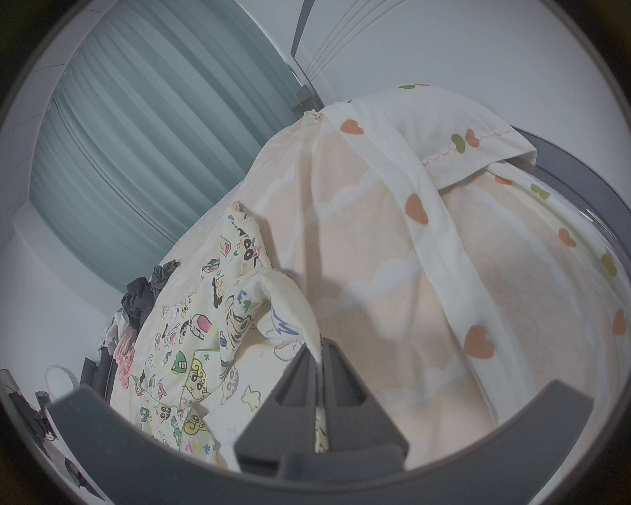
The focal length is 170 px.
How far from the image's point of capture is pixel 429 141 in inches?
5.46

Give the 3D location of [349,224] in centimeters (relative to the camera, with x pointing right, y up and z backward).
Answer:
(2.8, 2.3, -13.6)

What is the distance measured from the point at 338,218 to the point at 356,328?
0.088 m

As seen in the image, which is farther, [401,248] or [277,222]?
[277,222]

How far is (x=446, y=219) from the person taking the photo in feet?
0.355

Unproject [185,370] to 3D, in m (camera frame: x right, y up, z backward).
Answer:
(-0.195, -0.177, -0.184)

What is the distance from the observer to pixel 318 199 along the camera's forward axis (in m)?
0.152

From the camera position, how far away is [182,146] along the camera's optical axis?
943 mm

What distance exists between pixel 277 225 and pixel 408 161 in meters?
0.131

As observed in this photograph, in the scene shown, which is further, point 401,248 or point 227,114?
point 227,114

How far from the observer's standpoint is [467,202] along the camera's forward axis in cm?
13.9

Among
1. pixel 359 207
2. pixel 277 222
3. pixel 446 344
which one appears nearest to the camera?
pixel 446 344

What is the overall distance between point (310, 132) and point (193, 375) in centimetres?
33.0

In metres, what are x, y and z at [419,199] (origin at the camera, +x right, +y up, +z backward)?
(0.078, 0.040, -0.111)

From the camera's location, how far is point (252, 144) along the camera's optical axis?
3.630ft

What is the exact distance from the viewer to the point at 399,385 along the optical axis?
8.3 centimetres

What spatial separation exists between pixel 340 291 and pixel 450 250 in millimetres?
87

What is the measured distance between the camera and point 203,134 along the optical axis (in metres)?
0.946

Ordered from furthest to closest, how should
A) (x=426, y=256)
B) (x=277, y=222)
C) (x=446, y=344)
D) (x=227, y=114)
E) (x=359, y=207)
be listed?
(x=227, y=114) > (x=277, y=222) > (x=359, y=207) > (x=426, y=256) > (x=446, y=344)

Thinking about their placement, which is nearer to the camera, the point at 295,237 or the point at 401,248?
the point at 401,248

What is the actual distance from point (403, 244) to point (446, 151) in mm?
136

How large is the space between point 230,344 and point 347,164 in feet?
0.660

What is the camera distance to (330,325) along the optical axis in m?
0.118
